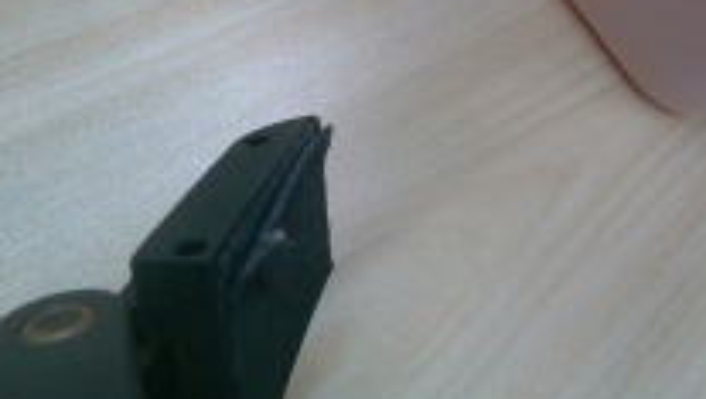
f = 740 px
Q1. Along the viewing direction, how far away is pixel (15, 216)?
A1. 14.5 centimeters

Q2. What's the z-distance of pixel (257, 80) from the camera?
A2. 16.4 centimeters

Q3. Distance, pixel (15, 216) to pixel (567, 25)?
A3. 13.5 centimeters

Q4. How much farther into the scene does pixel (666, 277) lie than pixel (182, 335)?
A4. 9.8 centimeters

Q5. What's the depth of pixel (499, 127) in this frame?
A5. 17.6 centimeters

